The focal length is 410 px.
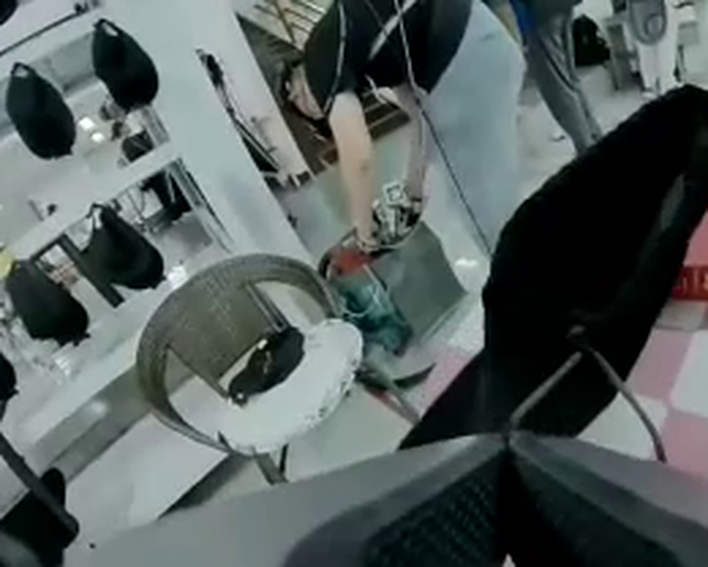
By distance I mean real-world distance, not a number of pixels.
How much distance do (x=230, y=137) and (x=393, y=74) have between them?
0.819 metres

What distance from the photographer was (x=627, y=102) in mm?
2486

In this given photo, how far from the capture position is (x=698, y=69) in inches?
89.88

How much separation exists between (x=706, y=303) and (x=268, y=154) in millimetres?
3912

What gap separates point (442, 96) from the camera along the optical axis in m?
1.024

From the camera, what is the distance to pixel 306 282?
3.935ft

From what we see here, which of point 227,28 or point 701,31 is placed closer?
point 701,31

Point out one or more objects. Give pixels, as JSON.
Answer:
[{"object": "thin drawstring", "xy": [616, 382]}, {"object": "bag", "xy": [600, 241]}]

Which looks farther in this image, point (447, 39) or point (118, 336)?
point (118, 336)

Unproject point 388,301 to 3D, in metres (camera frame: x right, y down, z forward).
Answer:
(0.122, 0.066, 1.533)

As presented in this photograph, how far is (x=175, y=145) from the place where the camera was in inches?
46.33

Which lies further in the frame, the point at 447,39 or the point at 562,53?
the point at 562,53

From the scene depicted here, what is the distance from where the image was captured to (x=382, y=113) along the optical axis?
426.9cm

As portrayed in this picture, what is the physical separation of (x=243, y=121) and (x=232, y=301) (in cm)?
302.8

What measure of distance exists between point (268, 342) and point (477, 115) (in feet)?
2.797

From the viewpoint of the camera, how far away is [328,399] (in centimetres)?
87.9

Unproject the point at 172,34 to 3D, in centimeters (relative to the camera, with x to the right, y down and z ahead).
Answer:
(-73.1, -88.9, 142.1)

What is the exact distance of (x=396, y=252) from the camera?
1.437 meters
